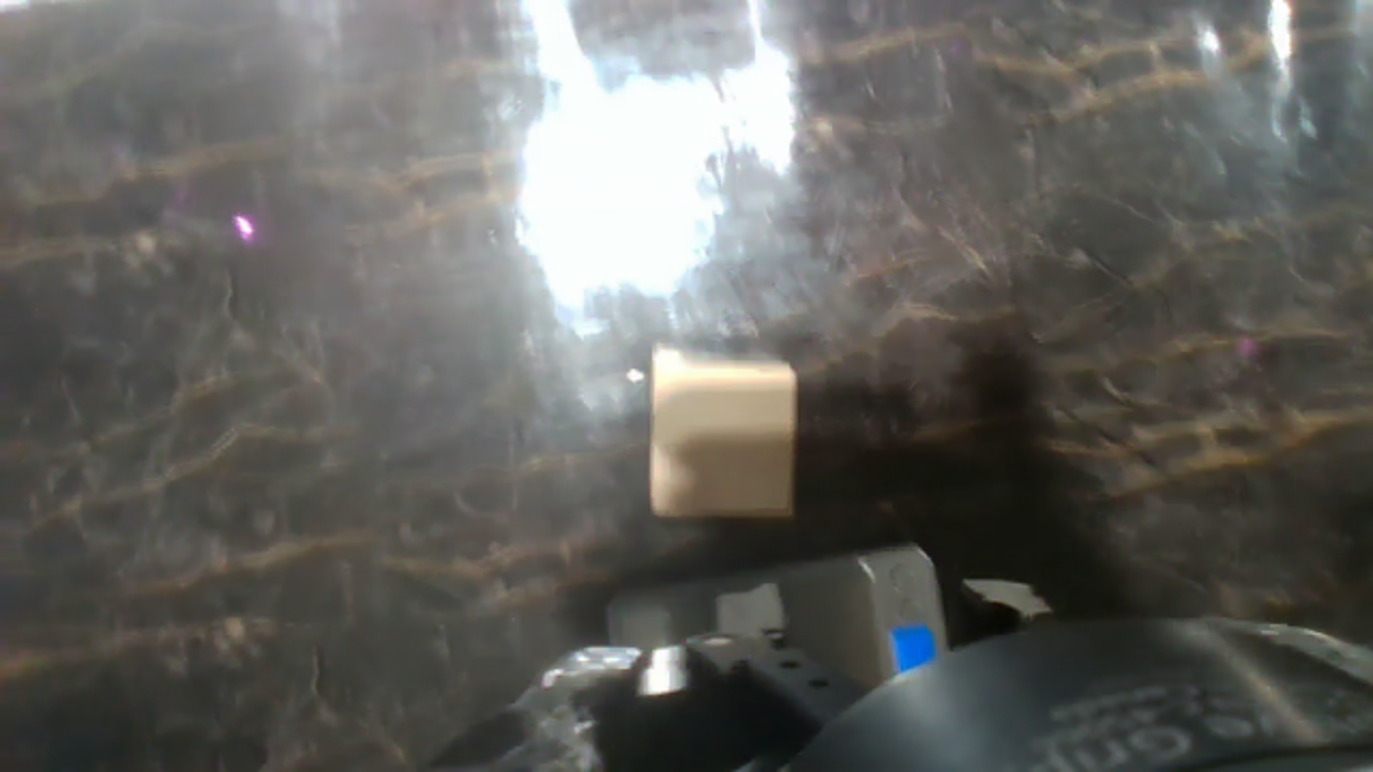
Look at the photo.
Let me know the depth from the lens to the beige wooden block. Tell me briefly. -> Close to 330 mm.
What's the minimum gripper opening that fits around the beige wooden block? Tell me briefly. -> Something like 48 mm.
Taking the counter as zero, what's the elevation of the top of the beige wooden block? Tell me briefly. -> Its top is 48 mm up.
